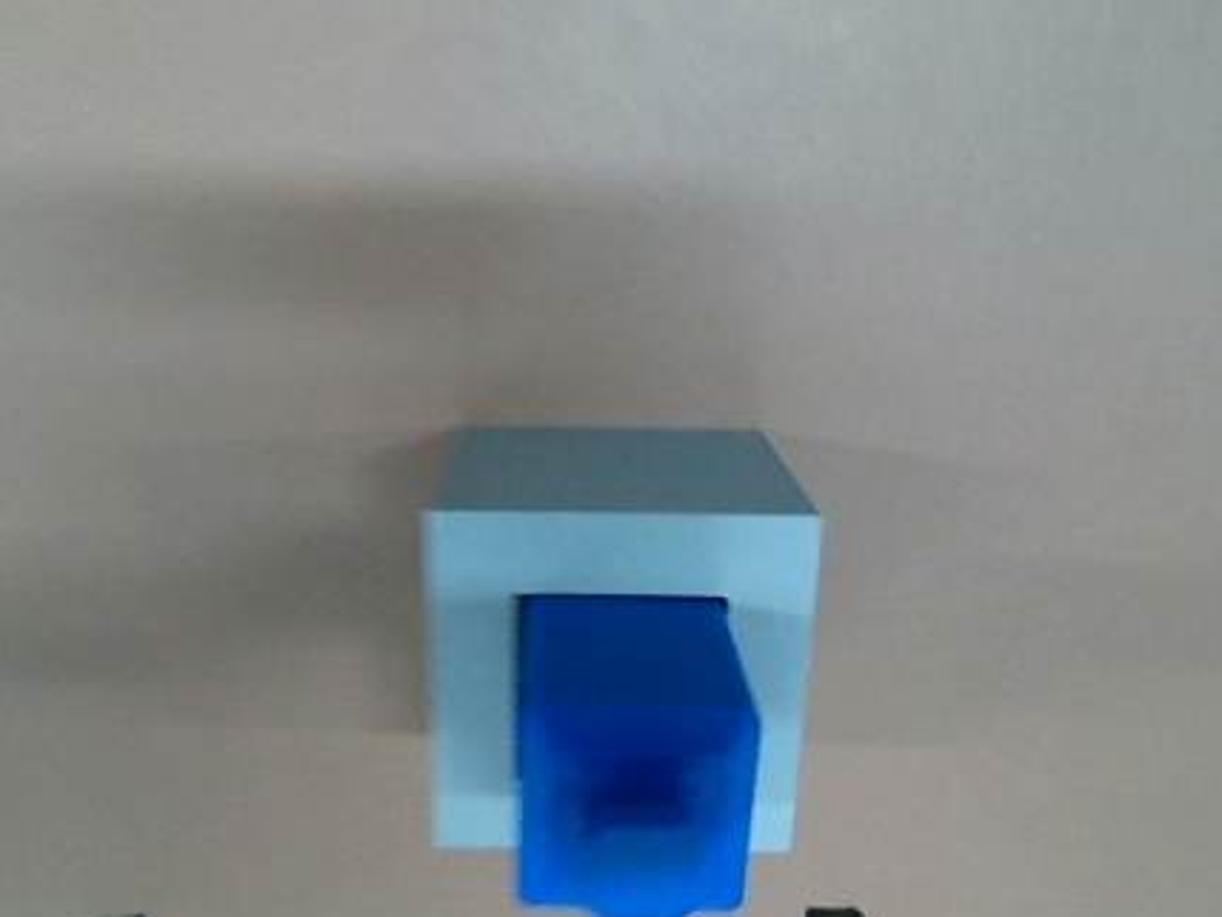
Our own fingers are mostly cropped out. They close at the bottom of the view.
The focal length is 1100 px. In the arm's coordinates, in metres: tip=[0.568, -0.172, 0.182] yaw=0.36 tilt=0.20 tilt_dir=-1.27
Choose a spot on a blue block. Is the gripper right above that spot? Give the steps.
Blue block: pixel (638, 709)
Going straight down, the gripper lands at: (515, 669)
Error right in the picture ≈ 0.024 m
Error up in the picture ≈ -0.001 m
Picture right, in the arm's axes = (cos(yaw), sin(yaw)) = (cos(0.36), sin(0.36)) = (0.936, 0.352)
Picture up, in the arm's axes = (-sin(yaw), cos(yaw)) = (-0.352, 0.936)
Move = error right × picture right + error up × picture up = 0.024 × (0.936, 0.352) + (-0.001) × (-0.352, 0.936) = (0.023, 0.008) m
New position = tip + move = (0.568, -0.172) + (0.023, 0.008) = (0.591, -0.164) m
Distance to move = √(0.023² + 0.008²) = 0.024 m
Lined up (within 0.02 m)? 0.024 ≥ 0.02, so no
